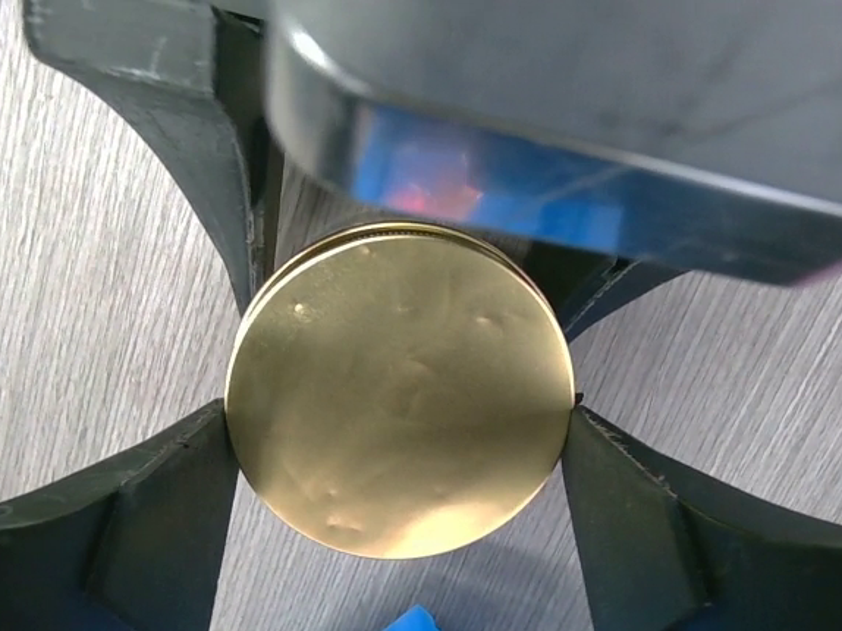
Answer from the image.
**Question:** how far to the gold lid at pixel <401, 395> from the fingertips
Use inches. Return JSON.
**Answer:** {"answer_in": 0.7}

